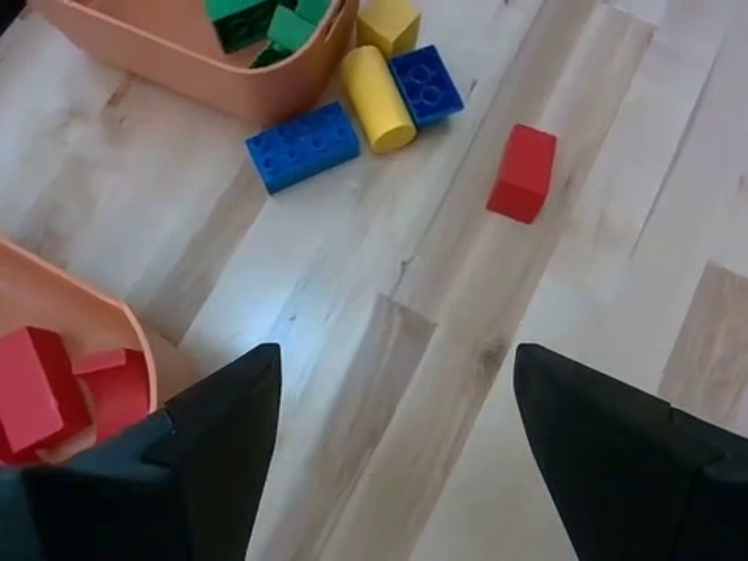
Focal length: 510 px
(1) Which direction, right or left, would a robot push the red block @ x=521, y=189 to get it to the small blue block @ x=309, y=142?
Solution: left
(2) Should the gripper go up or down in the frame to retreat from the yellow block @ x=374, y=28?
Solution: down
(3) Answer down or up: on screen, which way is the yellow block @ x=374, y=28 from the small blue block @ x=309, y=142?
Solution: up
